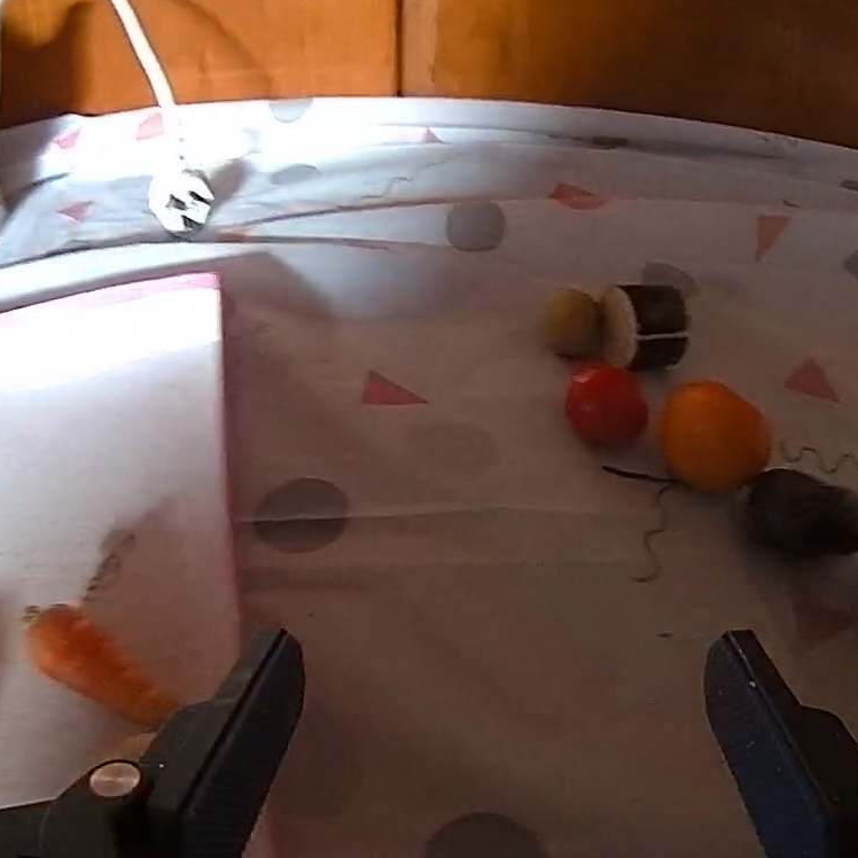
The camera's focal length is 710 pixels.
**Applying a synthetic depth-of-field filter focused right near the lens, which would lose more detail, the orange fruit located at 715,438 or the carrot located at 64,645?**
the orange fruit

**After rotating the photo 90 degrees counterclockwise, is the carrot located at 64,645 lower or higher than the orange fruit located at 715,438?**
lower

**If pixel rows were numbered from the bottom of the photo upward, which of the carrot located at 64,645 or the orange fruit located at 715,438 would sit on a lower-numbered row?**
the carrot

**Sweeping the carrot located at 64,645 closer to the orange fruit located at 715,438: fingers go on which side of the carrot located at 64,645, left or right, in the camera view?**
left

